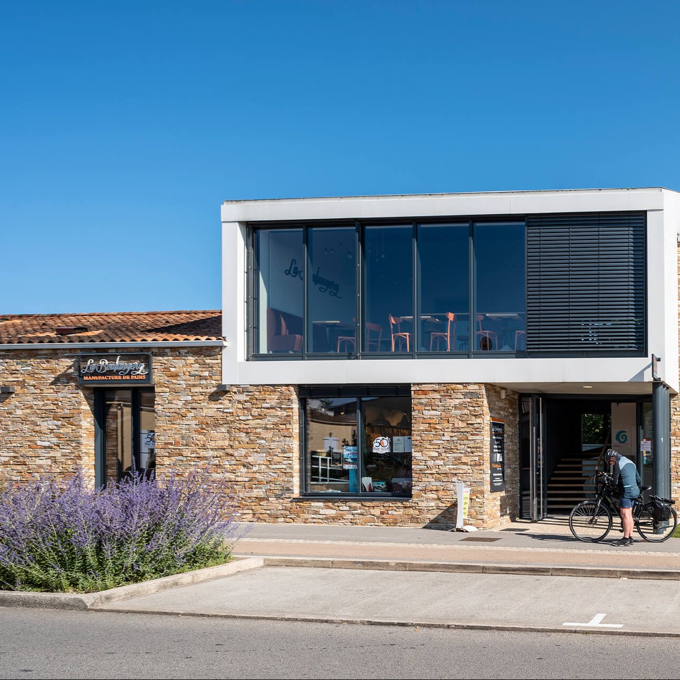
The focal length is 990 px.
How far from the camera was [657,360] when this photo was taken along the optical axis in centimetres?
1816

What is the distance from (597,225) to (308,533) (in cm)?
813

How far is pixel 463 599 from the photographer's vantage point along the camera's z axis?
1112cm

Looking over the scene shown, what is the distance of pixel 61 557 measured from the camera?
11336 millimetres

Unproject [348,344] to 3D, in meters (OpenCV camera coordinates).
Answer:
(0.17, 0.10, 20.05)

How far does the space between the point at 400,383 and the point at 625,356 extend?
4.38m

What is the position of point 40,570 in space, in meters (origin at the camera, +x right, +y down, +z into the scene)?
(-3.38, 2.60, 11.11)

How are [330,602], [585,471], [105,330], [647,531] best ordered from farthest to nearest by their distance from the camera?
[585,471], [105,330], [647,531], [330,602]

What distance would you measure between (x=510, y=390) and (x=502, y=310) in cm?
251

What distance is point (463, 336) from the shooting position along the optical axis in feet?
64.5

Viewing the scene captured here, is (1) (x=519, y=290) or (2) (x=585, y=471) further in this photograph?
(2) (x=585, y=471)

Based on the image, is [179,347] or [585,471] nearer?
[179,347]

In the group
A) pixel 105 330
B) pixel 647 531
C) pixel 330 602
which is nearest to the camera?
pixel 330 602

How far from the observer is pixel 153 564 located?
461 inches

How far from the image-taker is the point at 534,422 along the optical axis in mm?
21750

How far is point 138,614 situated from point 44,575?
1.52m

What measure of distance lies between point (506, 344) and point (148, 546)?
9.92m

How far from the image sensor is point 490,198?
63.4 feet

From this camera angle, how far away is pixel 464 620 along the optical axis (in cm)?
970

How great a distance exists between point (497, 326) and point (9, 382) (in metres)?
10.5

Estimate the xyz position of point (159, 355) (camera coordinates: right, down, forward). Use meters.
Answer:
(-3.77, 0.32, 20.56)

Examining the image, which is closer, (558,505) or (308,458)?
(308,458)

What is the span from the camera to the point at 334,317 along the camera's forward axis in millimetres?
20125
